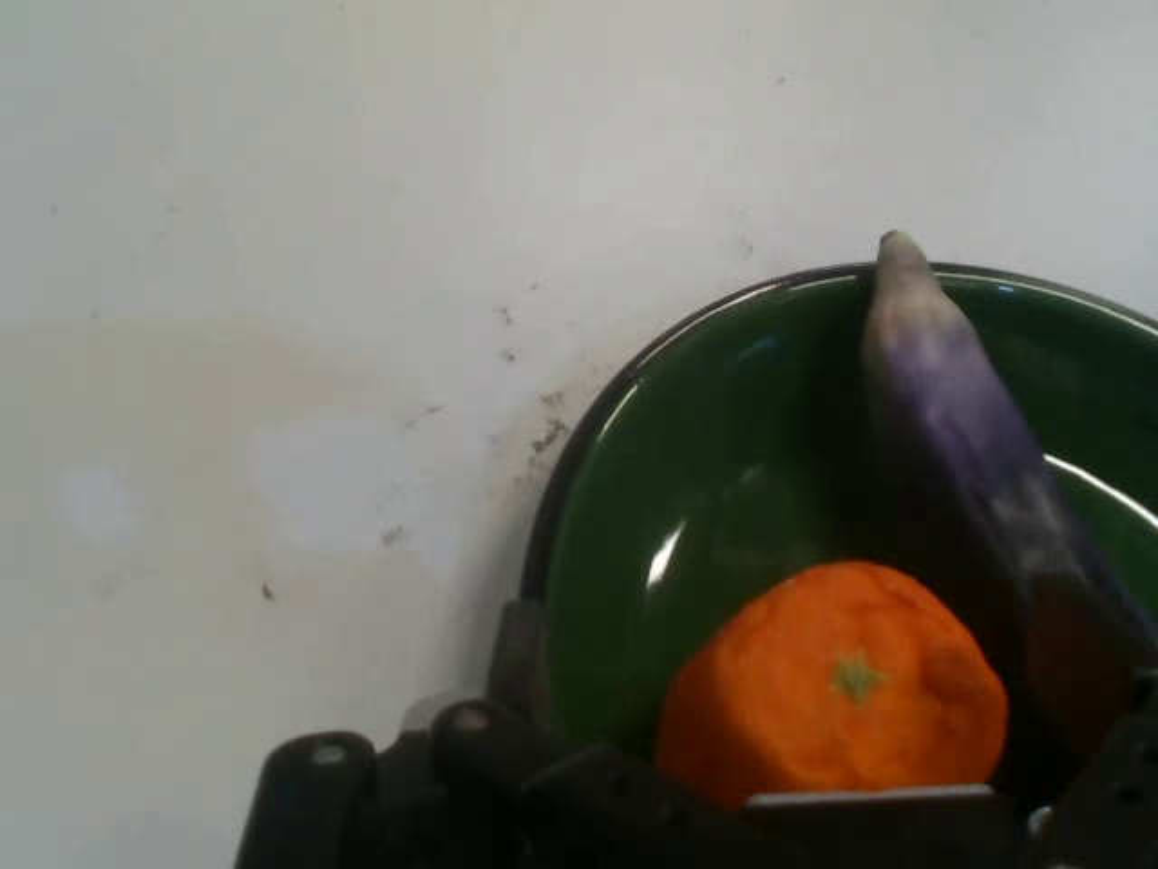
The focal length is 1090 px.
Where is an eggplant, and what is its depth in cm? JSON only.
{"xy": [1043, 601], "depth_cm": 16.8}
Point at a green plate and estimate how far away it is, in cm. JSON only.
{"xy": [717, 471], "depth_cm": 27.1}
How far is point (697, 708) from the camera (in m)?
0.205
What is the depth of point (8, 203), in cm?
29.1
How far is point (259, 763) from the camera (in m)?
0.222
